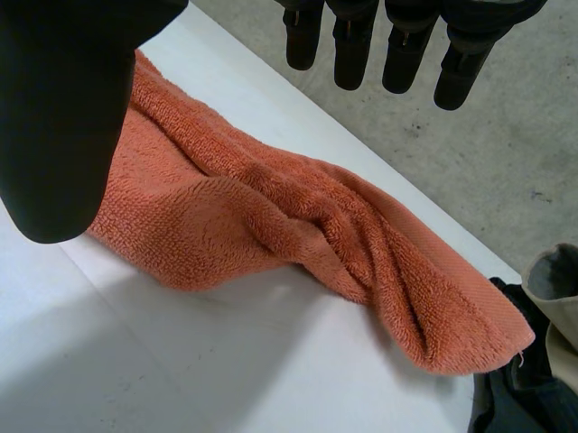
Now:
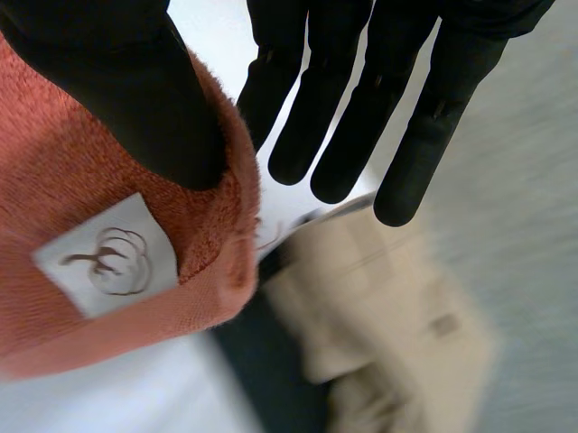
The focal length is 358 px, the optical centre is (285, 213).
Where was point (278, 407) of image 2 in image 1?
out of view
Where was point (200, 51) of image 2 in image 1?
[305, 149]
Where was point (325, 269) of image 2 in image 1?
out of view
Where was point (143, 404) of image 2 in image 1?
out of view
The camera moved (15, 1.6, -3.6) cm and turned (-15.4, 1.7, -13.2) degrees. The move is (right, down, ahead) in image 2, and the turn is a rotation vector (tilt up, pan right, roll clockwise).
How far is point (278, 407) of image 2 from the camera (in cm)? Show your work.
Same point in image 1: out of view, so can't triangulate
Depth by eye ≈ 27.7 cm
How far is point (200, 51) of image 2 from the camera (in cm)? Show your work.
Same point in image 1: (305, 149)
Lens distortion: small
Corrected for the turn = (305, 149) rotated by (15.4, -1.7, 13.2) degrees = (323, 49)
Shift in x = 323 - 200 = 123 px
Pixels from centre = 323 - 285 = 38 px
Depth = (focal length × move right - pixels from centre × move ahead) / shift = (358 × 15 - 38 × (-3.6)) / 123 = (5370 - (-136.8)) / 123 = 5506.8 / 123 = 44.8 cm
